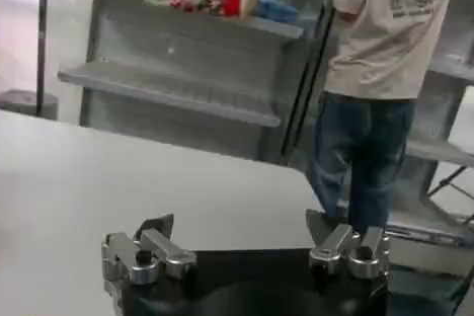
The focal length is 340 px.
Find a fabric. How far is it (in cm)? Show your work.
Pixel: (363, 126)
Edges: (313, 151), (399, 169)
Apparent size = √((399 - 313)² + (169 - 151)²) = 88 px
True size ≈ 33.2 cm
Depth = focal length × true size / apparent size = 340 × 33.2 / 88 = 128.3 cm
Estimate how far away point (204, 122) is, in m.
1.720
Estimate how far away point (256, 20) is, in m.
1.256
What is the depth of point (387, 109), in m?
1.157
